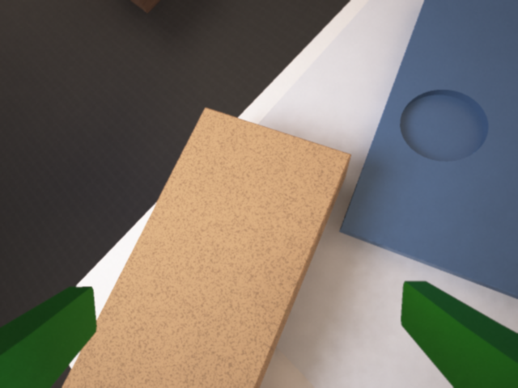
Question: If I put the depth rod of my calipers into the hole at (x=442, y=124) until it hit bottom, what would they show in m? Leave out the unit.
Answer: 0.006

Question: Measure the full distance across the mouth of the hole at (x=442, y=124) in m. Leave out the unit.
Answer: 0.049

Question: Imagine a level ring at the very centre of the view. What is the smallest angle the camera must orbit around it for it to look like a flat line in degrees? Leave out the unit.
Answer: 71

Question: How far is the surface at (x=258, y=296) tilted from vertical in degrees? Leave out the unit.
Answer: 90

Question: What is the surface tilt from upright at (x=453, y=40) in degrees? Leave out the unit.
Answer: 90

